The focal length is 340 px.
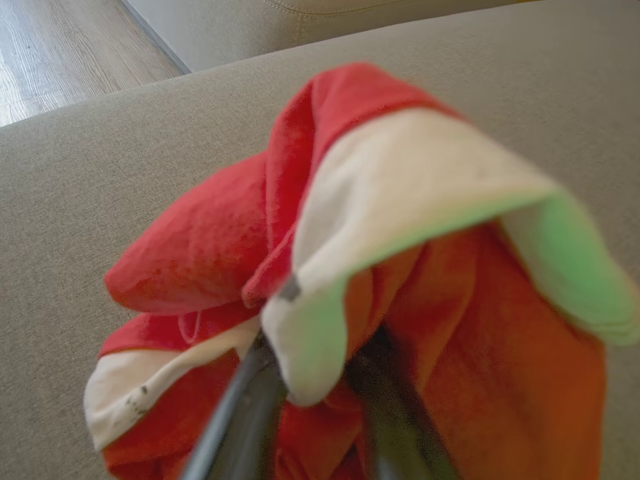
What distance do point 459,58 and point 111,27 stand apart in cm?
117.1

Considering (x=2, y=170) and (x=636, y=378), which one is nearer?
(x=636, y=378)

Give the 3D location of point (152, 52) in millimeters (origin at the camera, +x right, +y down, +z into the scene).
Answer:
(-480, -538, 969)

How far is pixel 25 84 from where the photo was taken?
84.2cm

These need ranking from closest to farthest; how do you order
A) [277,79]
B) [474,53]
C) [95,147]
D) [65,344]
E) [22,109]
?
[65,344], [95,147], [277,79], [474,53], [22,109]

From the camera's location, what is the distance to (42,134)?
0.773 feet

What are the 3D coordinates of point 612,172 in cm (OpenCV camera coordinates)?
(21.6, -5.0, 24.8)

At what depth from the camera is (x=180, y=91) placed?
0.272m

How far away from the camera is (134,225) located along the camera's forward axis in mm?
190

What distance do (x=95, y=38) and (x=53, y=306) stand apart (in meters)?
1.180

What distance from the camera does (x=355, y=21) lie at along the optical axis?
44.1cm

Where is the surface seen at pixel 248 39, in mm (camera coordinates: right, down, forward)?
(-102, -290, 491)

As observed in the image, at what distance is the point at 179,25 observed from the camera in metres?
0.671

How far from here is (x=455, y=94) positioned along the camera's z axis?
0.939ft

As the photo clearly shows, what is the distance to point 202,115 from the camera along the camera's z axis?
25.2cm

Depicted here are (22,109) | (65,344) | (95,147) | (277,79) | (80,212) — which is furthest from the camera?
(22,109)

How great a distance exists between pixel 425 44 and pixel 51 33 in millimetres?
1203

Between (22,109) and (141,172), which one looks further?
(22,109)

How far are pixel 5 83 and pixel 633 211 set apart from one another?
1245mm

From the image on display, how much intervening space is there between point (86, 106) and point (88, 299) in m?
0.175

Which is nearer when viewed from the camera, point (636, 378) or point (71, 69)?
point (636, 378)

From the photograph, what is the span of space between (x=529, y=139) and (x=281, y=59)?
0.712 feet

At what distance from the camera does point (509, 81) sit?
0.310 m
